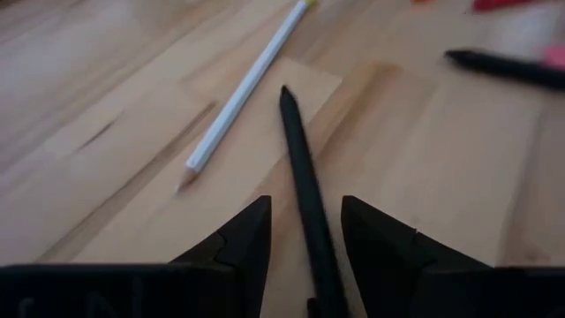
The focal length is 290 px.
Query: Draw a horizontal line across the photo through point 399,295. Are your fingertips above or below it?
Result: above
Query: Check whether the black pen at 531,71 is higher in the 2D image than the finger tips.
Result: yes
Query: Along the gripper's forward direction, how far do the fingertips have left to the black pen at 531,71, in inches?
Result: approx. 2.2 in
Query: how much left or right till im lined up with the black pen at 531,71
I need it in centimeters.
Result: 11.7 cm right
